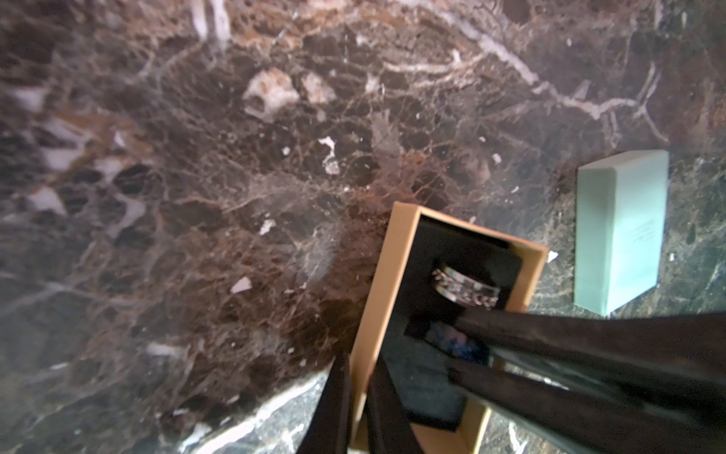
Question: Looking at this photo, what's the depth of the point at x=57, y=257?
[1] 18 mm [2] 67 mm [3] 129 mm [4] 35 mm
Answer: [2]

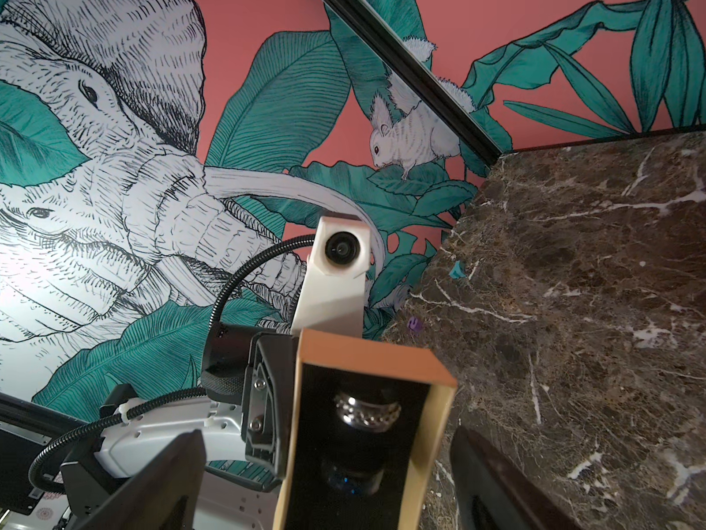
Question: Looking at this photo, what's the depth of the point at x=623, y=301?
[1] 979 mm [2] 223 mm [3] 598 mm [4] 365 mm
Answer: [4]

